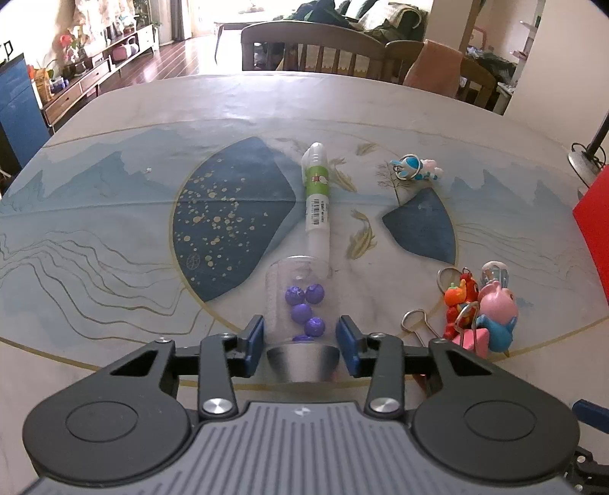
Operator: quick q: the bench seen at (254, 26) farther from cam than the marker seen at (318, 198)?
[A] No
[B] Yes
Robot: [B]
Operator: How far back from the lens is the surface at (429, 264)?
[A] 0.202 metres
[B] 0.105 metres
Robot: [A]
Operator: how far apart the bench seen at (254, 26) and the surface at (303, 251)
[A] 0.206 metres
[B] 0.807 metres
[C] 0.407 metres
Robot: [B]
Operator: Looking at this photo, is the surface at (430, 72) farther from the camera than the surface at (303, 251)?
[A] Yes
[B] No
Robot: [A]
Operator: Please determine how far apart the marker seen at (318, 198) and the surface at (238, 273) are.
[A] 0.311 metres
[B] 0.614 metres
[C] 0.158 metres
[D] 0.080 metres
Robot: [D]
